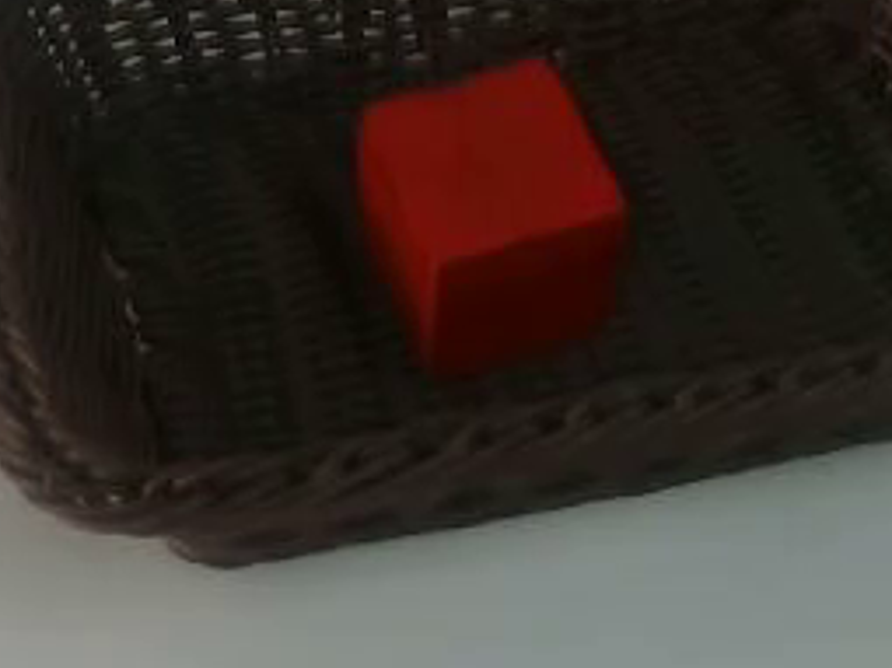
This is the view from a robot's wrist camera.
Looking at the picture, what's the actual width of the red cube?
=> 6.0 cm
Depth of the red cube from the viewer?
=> 49.2 cm
